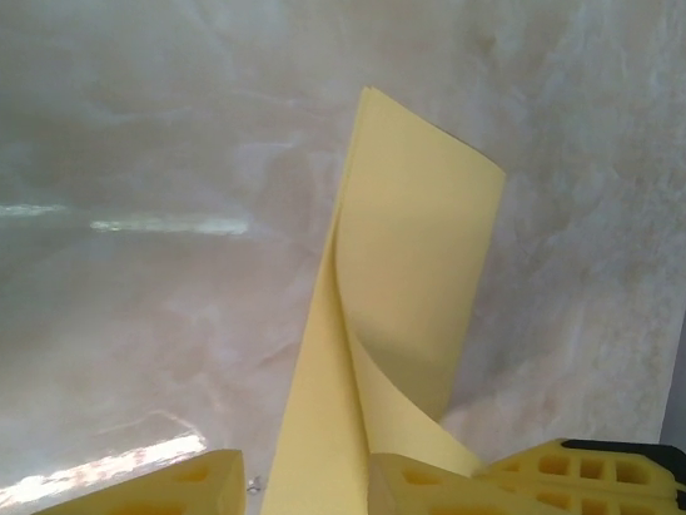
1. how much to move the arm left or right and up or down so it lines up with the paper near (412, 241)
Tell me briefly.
Move the gripper 0.041 m right and 0.006 m up.
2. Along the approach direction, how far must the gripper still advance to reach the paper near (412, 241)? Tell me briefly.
The paper near (412, 241) is 0.114 m ahead.
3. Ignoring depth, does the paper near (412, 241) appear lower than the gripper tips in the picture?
No.
